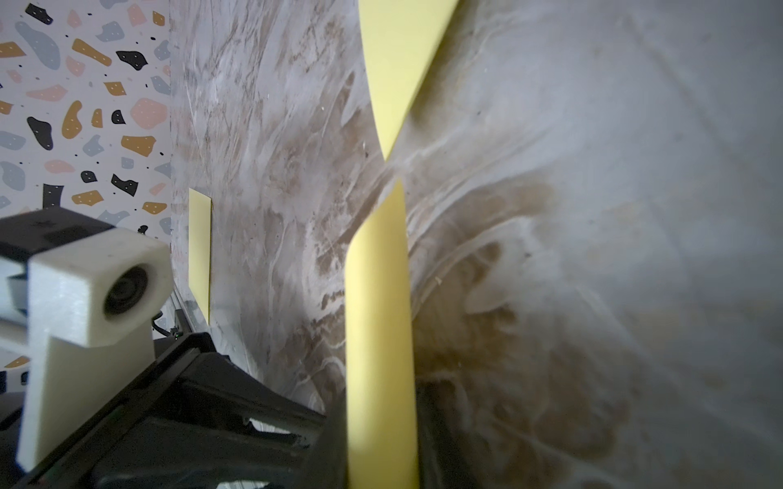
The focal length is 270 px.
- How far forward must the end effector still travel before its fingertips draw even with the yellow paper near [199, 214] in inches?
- 10.7 inches
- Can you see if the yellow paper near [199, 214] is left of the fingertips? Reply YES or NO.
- YES
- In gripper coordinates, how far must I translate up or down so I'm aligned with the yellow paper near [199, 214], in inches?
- 1.7 inches down
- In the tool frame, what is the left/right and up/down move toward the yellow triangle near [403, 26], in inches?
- 0.2 inches to the right / 4.1 inches up
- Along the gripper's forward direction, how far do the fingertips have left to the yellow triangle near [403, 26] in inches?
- 1.3 inches
